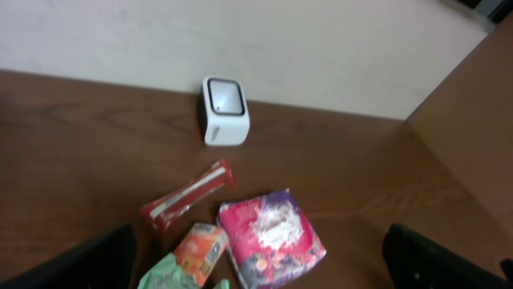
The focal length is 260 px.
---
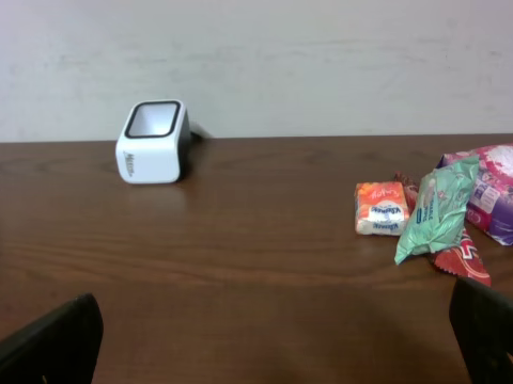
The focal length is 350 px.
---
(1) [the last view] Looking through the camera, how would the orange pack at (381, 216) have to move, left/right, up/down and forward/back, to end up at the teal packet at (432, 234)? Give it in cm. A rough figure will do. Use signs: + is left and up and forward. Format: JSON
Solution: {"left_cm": -3, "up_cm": -1, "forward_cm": -5}
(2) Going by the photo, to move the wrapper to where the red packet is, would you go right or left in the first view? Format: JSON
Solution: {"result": "left"}
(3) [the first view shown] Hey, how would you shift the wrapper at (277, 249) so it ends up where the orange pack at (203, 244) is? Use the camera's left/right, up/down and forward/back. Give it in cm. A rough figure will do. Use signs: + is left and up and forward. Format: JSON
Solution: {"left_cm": 9, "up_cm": 1, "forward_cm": -2}
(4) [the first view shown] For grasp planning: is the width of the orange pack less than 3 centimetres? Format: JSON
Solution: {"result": false}
